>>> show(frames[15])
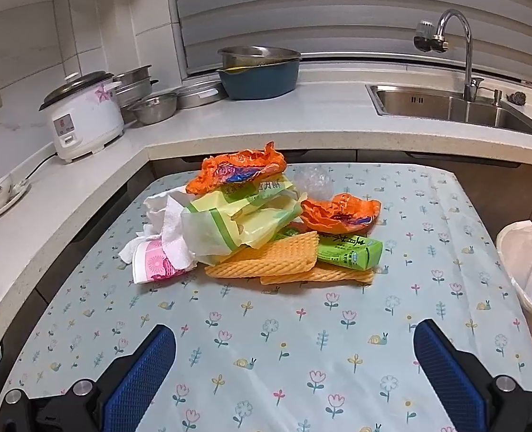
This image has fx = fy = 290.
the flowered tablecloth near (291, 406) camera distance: 220 millimetres
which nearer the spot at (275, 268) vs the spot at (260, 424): the spot at (260, 424)
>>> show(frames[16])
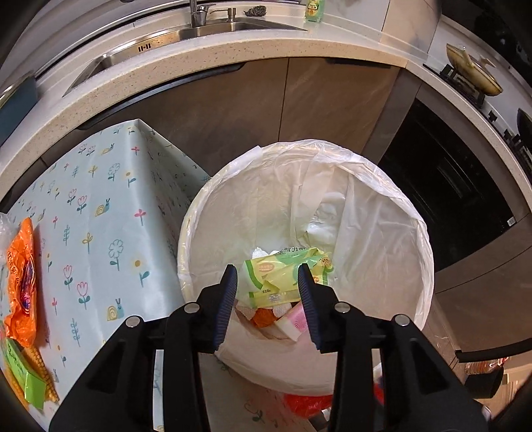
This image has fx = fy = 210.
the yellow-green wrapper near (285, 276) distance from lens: 281 millimetres
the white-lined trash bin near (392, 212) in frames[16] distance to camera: 213 millimetres
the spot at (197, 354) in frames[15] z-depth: 281 millimetres
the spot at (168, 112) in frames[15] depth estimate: 886 millimetres
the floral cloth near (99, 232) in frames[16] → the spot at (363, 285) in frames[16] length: 344 millimetres
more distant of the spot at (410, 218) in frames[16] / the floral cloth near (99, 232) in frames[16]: the spot at (410, 218) in frames[16]
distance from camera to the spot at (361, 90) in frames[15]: 867 millimetres
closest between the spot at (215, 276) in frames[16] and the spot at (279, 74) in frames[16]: the spot at (215, 276) in frames[16]
